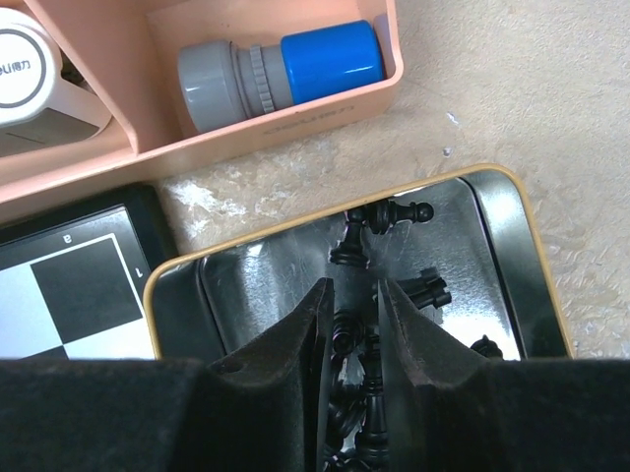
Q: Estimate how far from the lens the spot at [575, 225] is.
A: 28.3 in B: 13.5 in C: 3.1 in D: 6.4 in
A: D
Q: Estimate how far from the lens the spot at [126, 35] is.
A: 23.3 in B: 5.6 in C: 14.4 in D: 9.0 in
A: B
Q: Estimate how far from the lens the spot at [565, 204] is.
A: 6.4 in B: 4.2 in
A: A
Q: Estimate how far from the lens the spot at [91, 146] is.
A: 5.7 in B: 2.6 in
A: A
